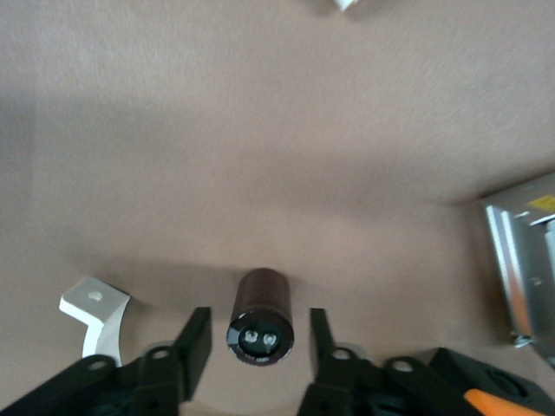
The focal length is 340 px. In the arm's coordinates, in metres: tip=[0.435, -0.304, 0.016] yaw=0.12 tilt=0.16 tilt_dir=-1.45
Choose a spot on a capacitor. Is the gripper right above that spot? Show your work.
Capacitor: at (261, 338)
Going straight down, the gripper lands at: (259, 338)
Gap right in the image: about 0.002 m
Gap up in the image: about 0.012 m
Image right, in the arm's axes = (cos(yaw), sin(yaw)) = (cos(0.12), sin(0.12)) = (0.993, 0.120)
Image up, in the arm's axes = (-sin(yaw), cos(yaw)) = (-0.120, 0.993)
Move = gap right * image right + gap up * image up = 0.002 * (0.993, 0.120) + 0.012 * (-0.120, 0.993) = (0.001, 0.012) m
Target = tip + move = (0.435, -0.304) + (0.001, 0.012) = (0.436, -0.292) m
Distance to move = sqrt(0.001^2 + 0.012^2) = 0.012 m
Lined up (within 0.02 m)? 0.012 < 0.02, so yes
